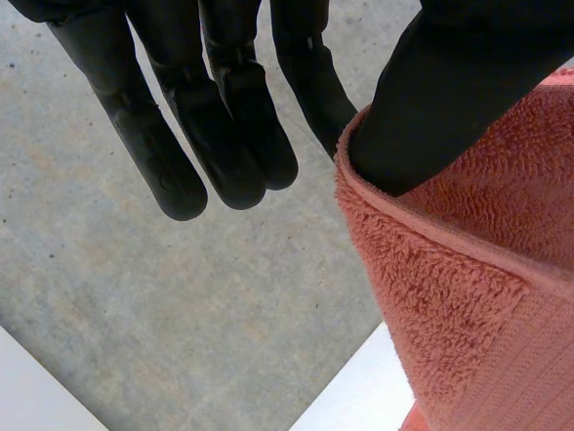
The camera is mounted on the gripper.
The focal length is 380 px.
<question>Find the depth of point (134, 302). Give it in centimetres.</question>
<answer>61</answer>
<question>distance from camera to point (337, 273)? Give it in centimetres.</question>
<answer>65</answer>
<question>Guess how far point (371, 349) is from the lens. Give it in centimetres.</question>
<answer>60</answer>
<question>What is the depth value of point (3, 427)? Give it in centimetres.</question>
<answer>45</answer>
